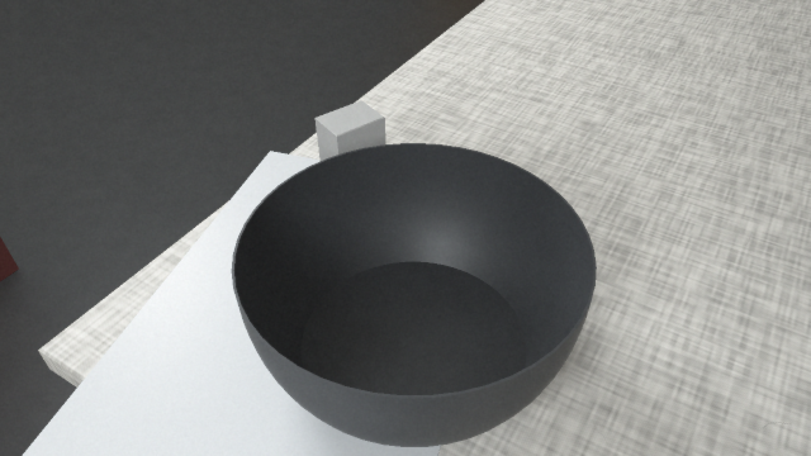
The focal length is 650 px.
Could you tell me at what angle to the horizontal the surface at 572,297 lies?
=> About 77 deg.
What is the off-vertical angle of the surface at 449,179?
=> About 7 deg.
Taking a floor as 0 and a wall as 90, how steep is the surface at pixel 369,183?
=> About 82 deg.
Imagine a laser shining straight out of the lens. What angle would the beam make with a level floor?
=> About 42 deg.
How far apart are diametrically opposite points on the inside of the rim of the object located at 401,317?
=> About 9.3 in.
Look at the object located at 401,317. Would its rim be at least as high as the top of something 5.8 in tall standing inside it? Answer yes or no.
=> No.
